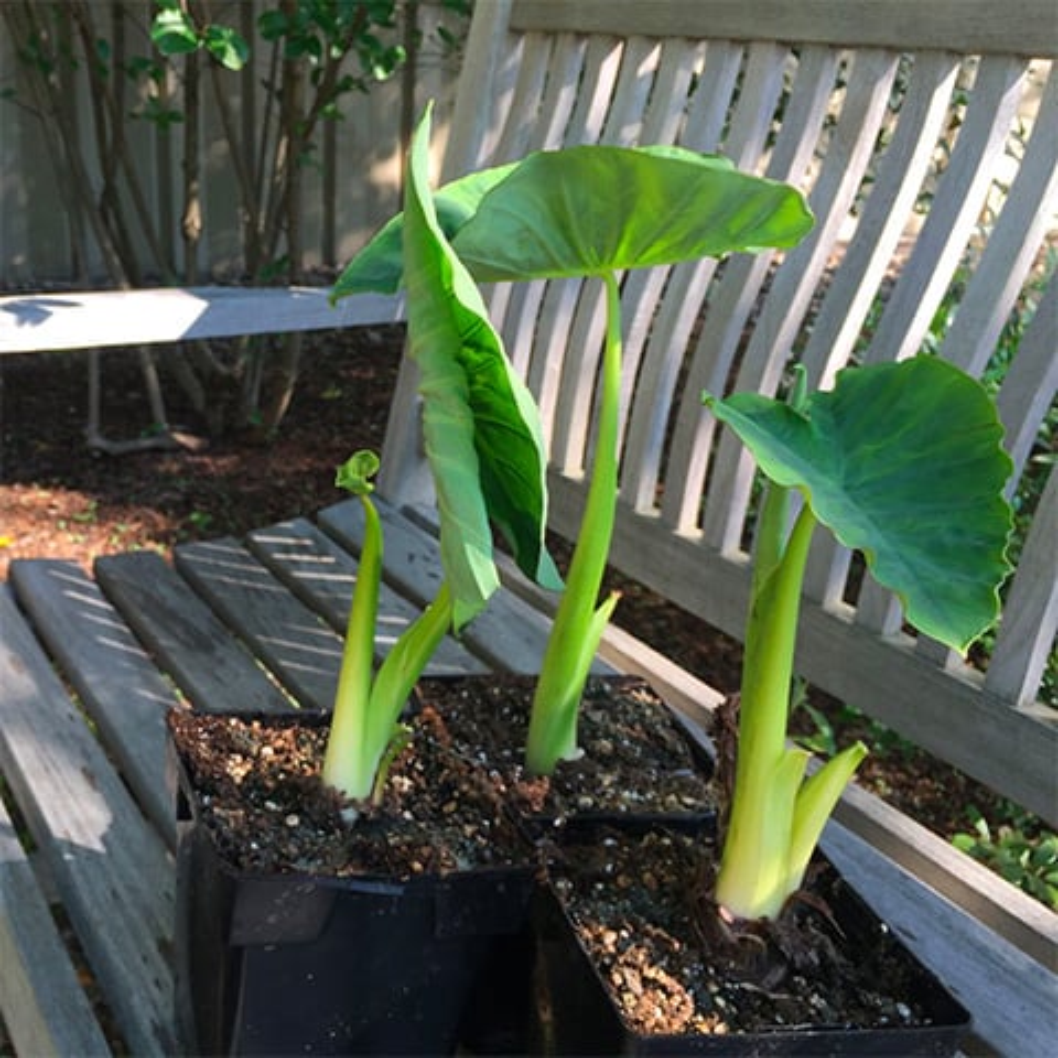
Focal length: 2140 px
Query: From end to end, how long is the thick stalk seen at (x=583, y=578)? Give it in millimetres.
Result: 190 millimetres
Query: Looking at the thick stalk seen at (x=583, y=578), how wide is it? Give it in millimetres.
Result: 19 millimetres
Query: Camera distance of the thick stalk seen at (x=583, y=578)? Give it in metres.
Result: 0.795 metres
